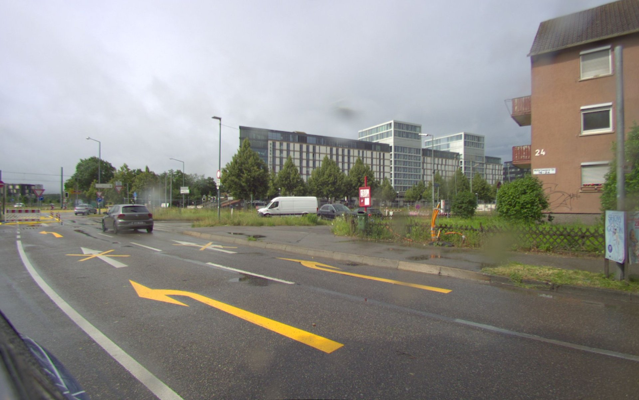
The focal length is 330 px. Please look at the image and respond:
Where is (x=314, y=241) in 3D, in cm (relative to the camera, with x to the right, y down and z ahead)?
(0, 155, 1239)

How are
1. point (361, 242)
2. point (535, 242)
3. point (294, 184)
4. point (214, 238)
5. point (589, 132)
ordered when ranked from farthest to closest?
point (294, 184), point (589, 132), point (214, 238), point (361, 242), point (535, 242)

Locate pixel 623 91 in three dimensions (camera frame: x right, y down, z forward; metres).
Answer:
(5.29, -1.78, 5.67)

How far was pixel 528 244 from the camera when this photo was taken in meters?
9.39

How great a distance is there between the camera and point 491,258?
390 inches

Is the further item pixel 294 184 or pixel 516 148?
pixel 294 184

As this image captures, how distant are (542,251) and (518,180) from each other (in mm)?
8181

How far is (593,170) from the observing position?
16.6m

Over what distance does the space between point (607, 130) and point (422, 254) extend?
1270 cm

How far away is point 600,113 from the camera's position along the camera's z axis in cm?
1869

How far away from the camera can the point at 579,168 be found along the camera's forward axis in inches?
663

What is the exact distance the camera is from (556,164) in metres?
17.4

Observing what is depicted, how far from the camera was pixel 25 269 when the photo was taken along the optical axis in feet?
25.8

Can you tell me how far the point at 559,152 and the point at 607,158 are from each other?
1.93m

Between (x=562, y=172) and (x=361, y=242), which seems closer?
(x=361, y=242)

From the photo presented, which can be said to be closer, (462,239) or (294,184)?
(462,239)

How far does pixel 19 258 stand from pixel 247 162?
59459 millimetres

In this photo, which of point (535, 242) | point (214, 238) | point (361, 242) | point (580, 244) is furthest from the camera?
point (214, 238)

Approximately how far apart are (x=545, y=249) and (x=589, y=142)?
11323 millimetres

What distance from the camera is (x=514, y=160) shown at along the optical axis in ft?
65.0

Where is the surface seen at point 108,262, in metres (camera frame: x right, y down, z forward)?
(-5.36, 1.60, 8.66)

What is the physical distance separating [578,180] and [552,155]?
5.61ft

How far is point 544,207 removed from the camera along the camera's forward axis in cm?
1520
